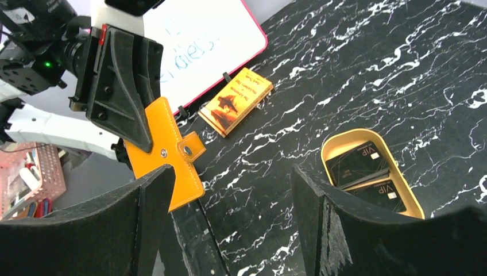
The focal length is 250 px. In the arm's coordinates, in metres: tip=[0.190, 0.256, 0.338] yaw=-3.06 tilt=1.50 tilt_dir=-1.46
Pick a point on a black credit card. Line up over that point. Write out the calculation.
Black credit card: pixel (360, 164)
Going straight down, the gripper lands at: (321, 260)
Error right in the image: about 0.095 m
Error up in the image: about 0.133 m
Image right, in the arm's axes = (cos(yaw), sin(yaw)) = (cos(-3.06), sin(-3.06)) = (-0.997, -0.082)
Image up, in the arm's axes = (-sin(yaw), cos(yaw)) = (0.082, -0.997)
Move = error right * image right + error up * image up = 0.095 * (-0.997, -0.082) + 0.133 * (0.082, -0.997) = (-0.084, -0.140) m
Goal = tip + move = (0.190, 0.256) + (-0.084, -0.140) = (0.106, 0.116) m
Distance to move = sqrt((-0.084)^2 + (-0.140)^2) = 0.163 m
Lined up before the move (within 0.02 m)? 0.163 >= 0.02, so no
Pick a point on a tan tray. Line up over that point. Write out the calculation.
Tan tray: pixel (347, 140)
Going straight down, the gripper lands at: (321, 260)
Error right in the image: about 0.086 m
Error up in the image: about 0.183 m
Image right, in the arm's axes = (cos(yaw), sin(yaw)) = (cos(-3.06), sin(-3.06)) = (-0.997, -0.082)
Image up, in the arm's axes = (-sin(yaw), cos(yaw)) = (0.082, -0.997)
Move = error right * image right + error up * image up = 0.086 * (-0.997, -0.082) + 0.183 * (0.082, -0.997) = (-0.071, -0.190) m
Goal = tip + move = (0.190, 0.256) + (-0.071, -0.190) = (0.119, 0.066) m
Distance to move = sqrt((-0.071)^2 + (-0.190)^2) = 0.203 m
Lined up before the move (within 0.02 m)? 0.203 >= 0.02, so no
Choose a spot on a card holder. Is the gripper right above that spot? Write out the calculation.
Card holder: pixel (176, 150)
Going straight down, the gripper lands at: (321, 260)
Error right in the image: about -0.073 m
Error up in the image: about 0.053 m
Image right, in the arm's axes = (cos(yaw), sin(yaw)) = (cos(-3.06), sin(-3.06)) = (-0.997, -0.082)
Image up, in the arm's axes = (-sin(yaw), cos(yaw)) = (0.082, -0.997)
Move = error right * image right + error up * image up = -0.073 * (-0.997, -0.082) + 0.053 * (0.082, -0.997) = (0.077, -0.047) m
Goal = tip + move = (0.190, 0.256) + (0.077, -0.047) = (0.267, 0.209) m
Distance to move = sqrt(0.077^2 + (-0.047)^2) = 0.090 m
Lined up (within 0.02 m)? 0.090 >= 0.02, so no
